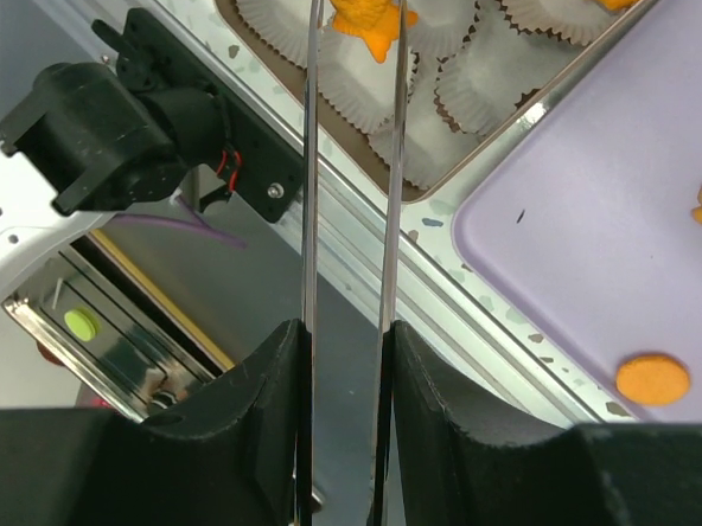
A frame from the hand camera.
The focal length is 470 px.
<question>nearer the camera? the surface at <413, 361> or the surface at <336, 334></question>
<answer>the surface at <413, 361></answer>
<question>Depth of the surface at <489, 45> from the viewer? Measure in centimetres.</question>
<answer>around 26.2 cm</answer>
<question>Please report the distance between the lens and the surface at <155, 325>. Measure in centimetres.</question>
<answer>around 52.3 cm</answer>
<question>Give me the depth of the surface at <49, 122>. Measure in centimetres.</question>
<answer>around 27.1 cm</answer>
